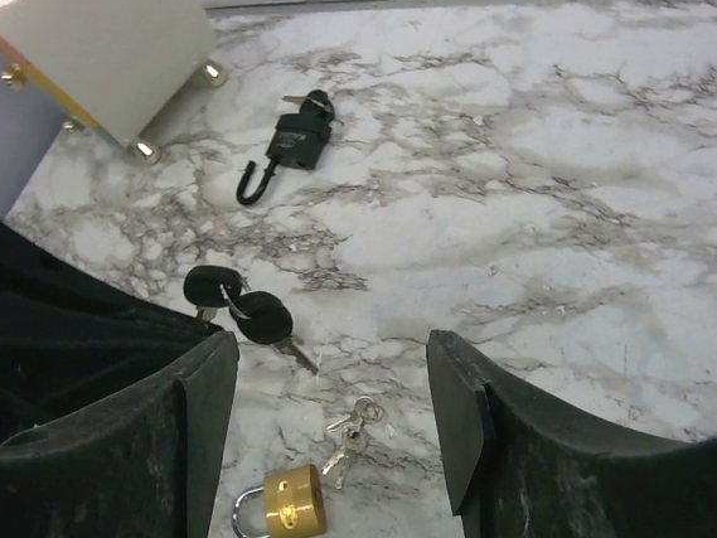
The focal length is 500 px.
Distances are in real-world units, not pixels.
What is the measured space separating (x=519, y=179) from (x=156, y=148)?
1.367 feet

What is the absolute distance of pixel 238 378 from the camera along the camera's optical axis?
427 millimetres

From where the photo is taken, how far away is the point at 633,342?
33.1cm

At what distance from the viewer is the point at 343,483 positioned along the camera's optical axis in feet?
1.175

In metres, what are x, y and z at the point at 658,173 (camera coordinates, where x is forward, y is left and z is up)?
(0.374, -0.226, 0.072)

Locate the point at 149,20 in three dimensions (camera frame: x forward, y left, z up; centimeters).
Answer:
(48.7, 20.6, 24.4)

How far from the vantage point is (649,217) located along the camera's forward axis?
0.363 m

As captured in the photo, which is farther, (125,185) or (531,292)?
(125,185)

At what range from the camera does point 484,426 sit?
0.288ft

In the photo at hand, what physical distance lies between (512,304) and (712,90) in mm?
232

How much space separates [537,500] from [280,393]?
1.184 feet

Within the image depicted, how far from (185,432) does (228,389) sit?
0.125 feet

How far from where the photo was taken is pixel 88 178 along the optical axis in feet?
2.065

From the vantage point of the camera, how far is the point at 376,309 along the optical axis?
0.408m

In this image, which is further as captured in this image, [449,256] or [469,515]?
[449,256]

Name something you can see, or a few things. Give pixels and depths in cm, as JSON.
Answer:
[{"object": "brass padlock", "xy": [291, 503], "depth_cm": 34.7}, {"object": "black padlock", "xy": [291, 143], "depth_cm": 48.9}]

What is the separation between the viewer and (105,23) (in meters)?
0.459

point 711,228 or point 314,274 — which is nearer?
point 711,228
